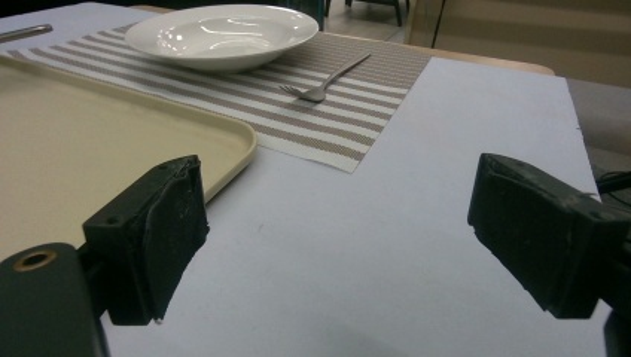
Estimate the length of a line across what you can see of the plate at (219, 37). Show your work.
Actual size ≈ 19.2 cm
Opposite edges: (125, 38), (308, 38)
Apparent size = 308 - 125 = 183 px
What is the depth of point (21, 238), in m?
0.17
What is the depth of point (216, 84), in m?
0.33
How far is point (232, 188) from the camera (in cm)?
21.1
